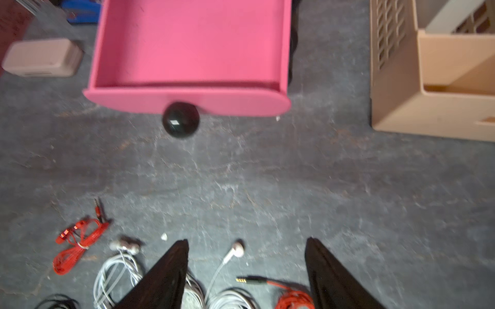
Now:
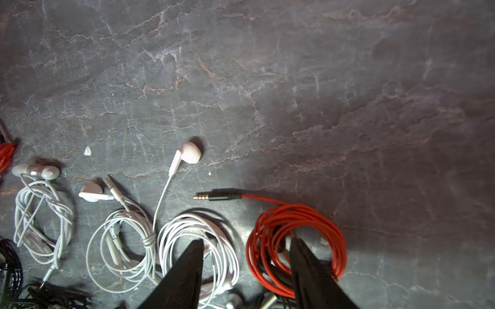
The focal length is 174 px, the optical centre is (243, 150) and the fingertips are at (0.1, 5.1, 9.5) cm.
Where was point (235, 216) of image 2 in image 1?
[261, 296]
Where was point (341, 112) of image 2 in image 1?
[322, 237]
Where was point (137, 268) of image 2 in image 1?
out of view
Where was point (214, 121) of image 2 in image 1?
[252, 231]
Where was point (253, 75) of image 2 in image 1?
[277, 209]
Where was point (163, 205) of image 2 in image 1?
[213, 282]
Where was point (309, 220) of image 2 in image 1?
[307, 302]
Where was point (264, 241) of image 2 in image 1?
out of view
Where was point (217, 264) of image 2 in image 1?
out of view
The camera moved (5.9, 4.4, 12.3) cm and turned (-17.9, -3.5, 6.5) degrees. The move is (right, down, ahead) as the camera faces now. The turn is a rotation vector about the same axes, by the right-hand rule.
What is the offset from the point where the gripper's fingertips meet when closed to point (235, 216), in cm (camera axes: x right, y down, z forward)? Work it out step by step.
Match in image 1: (261, 296)
Lens distortion: small
With the camera's turn undone = (261, 296) rotated by (17.9, 3.5, -6.5) degrees = (279, 219)
Disparity in x = 279 - 235 = 44 px
Pixels from centre = 279 - 243 = 36 px
Depth = (focal length * move right - pixels from centre * move ahead) / disparity = (174 * 5.9 - 36 * 12.3) / 44 = (1026.6 - 442.8) / 44 = 583.8 / 44 = 13.3 cm
Right of the camera ~ -0.6 cm
Down from the camera ~ 4.7 cm
From the fingertips = (right, down, depth) - fingertips = (-0.6, 4.7, 13.3) - (0.1, 5.1, 9.5) = (-0.7, -0.4, 3.8) cm
Would closing now pinch that exact spot? no
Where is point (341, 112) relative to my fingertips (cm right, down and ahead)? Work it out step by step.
Match in image 1: (322, 237)
Lens distortion: small, but non-square pixels can throw off triangulation
Depth by eye ~ 11.7 cm
Right of the camera ~ 6.6 cm
Down from the camera ~ -2.4 cm
From the fingertips = (right, down, depth) - fingertips = (6.6, -2.4, 11.7) - (0.1, 5.1, 9.5) = (6.5, -7.5, 2.2) cm
Would closing now pinch that exact spot? no
